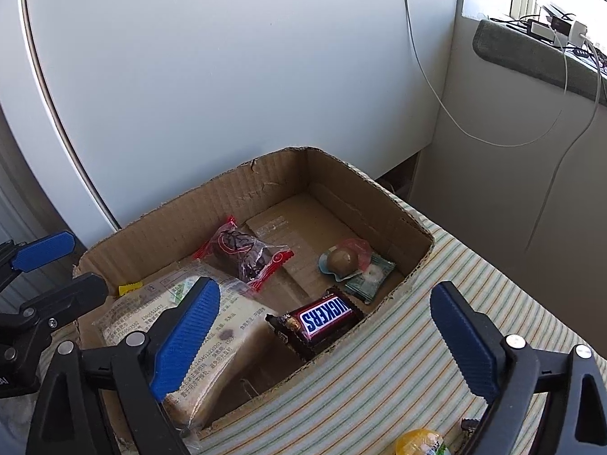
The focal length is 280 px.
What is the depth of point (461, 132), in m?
0.539
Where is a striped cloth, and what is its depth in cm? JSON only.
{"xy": [315, 441], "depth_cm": 14.0}
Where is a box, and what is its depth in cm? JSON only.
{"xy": [304, 200], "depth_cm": 29.8}
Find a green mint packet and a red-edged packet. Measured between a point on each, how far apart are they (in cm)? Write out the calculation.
Green mint packet: at (362, 286), depth ≈ 21.9 cm
Red-edged packet: at (254, 259), depth ≈ 21.6 cm
Gap in the image plane ≈ 9.0 cm
Depth gap = 21.9 - 21.6 = 0.3 cm
Straight-line distance = √(gap in the image plane² + depth gap²) = √(9.0² + 0.3²) = 9.0 cm
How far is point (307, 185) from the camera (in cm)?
30.4
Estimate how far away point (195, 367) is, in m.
0.117
